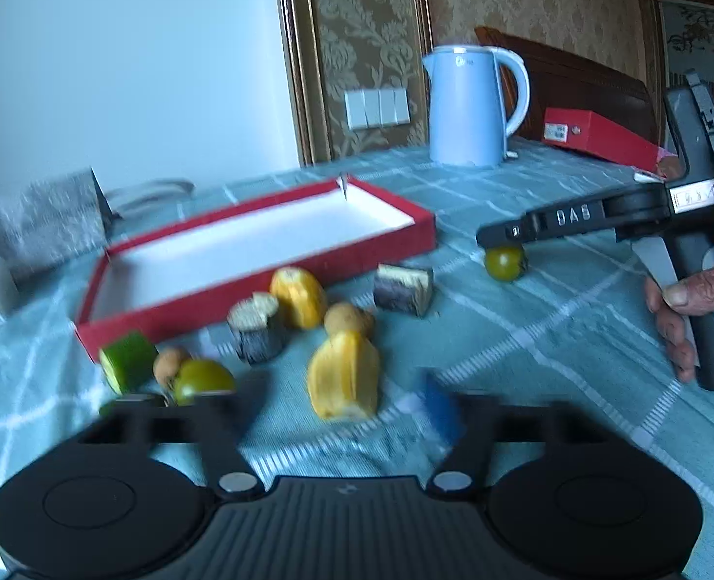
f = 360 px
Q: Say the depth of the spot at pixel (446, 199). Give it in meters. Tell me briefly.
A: The spot at pixel (446, 199) lies at roughly 0.47 meters from the camera.
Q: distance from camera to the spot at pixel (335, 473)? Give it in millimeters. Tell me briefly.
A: Seen from the camera, the spot at pixel (335, 473) lies at a depth of 152 millimeters.
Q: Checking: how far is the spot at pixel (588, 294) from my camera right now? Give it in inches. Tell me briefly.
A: The range from the camera to the spot at pixel (588, 294) is 10 inches.
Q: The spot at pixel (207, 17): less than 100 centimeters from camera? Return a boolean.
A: True
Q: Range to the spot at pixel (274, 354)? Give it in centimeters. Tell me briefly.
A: Along the camera's viewing axis, the spot at pixel (274, 354) is 23 centimeters out.
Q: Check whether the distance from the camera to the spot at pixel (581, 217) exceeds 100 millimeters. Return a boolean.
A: True
